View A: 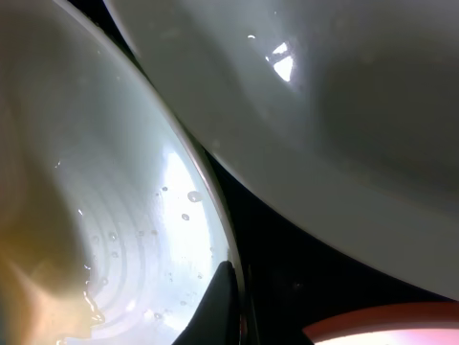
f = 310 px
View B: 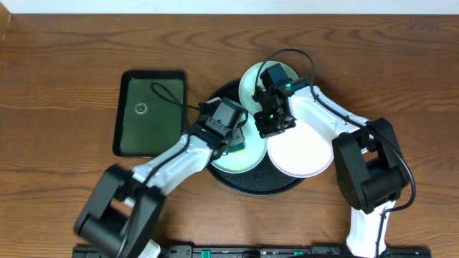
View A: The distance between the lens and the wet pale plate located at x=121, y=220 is 10 cm.
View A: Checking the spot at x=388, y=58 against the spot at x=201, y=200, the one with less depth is the spot at x=388, y=58.
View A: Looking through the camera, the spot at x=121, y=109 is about 9 cm away.
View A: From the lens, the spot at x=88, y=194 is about 10 cm away.
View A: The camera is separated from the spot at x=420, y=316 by 8 cm.
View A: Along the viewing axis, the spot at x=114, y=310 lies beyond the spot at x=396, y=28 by 5 cm.
